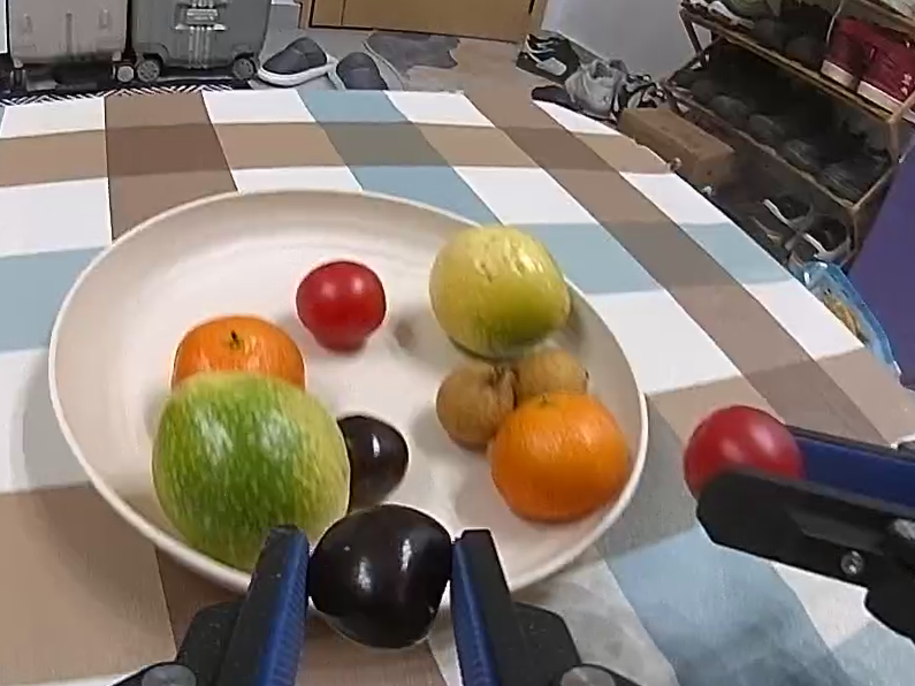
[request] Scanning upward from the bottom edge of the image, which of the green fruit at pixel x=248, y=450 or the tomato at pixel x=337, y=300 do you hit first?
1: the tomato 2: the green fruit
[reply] 2
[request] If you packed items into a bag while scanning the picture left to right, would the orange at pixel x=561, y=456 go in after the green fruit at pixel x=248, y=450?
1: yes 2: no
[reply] 1
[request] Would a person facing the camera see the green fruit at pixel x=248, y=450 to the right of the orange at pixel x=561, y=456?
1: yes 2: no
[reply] 1
